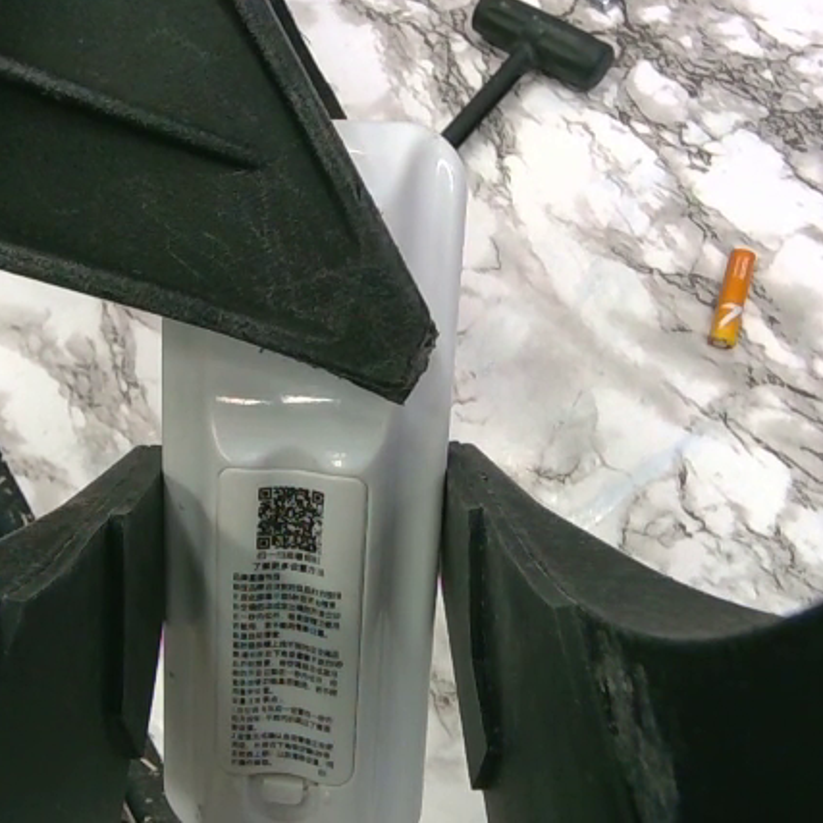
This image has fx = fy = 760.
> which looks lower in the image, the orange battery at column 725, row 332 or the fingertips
The fingertips are lower in the image.
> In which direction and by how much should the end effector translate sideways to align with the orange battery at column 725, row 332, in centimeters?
About 16.6 cm right, I think.
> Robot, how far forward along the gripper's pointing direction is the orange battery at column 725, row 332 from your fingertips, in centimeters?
Estimated 12.7 cm.
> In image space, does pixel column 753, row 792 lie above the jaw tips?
No.
